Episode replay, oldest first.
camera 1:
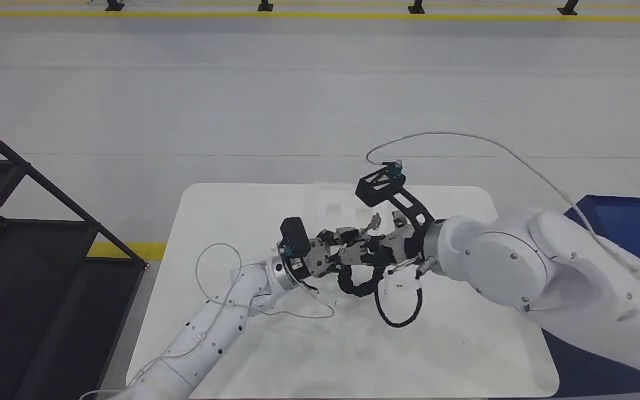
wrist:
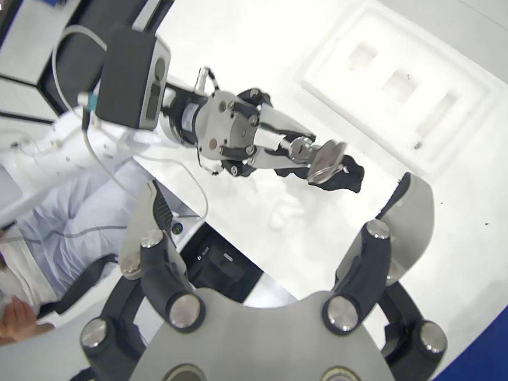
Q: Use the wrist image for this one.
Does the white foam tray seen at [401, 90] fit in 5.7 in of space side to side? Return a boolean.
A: False
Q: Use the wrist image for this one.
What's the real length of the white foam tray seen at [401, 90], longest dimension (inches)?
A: 12.6
